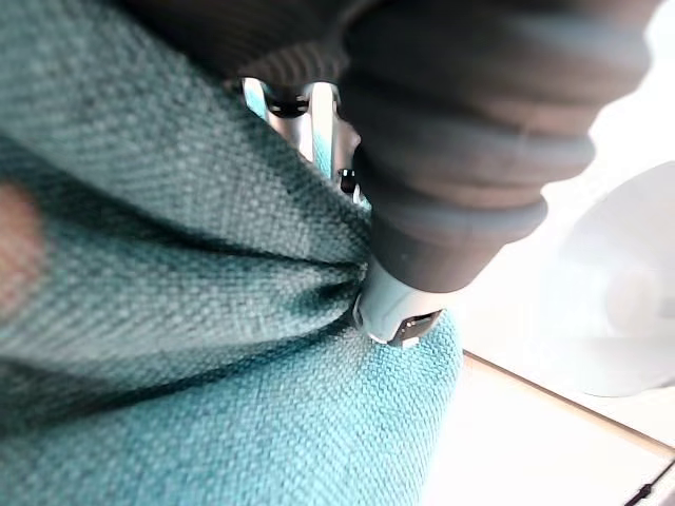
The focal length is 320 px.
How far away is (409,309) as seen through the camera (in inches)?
3.02

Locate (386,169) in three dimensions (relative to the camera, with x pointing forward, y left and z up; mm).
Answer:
(63, -8, 18)

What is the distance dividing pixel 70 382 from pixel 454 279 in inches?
3.39

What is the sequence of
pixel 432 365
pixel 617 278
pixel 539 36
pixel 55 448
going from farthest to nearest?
pixel 617 278 > pixel 432 365 > pixel 55 448 > pixel 539 36

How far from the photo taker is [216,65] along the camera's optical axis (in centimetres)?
6.5

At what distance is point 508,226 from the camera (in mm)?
63

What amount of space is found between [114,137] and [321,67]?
1.71 inches

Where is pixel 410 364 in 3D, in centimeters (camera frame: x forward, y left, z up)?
(10.7, -2.2, -3.5)

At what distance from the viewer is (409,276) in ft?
0.243

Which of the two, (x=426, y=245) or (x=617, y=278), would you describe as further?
(x=617, y=278)

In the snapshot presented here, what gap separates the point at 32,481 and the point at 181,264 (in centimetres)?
5.1

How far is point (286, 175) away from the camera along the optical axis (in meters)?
0.074

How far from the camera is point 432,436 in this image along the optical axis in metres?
0.105

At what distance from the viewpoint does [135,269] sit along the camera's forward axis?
65 millimetres

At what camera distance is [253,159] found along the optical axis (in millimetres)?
69

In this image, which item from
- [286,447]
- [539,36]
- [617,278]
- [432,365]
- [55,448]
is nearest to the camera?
[539,36]

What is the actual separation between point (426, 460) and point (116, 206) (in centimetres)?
11.1

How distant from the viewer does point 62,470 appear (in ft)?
0.211

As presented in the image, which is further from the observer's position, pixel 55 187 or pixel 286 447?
pixel 286 447

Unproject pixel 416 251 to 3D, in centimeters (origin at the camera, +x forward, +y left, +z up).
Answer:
(7.1, -1.6, 0.2)

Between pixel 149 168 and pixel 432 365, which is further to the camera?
pixel 432 365

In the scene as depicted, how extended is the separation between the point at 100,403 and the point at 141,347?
0.67 inches

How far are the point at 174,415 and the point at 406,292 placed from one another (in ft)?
0.206
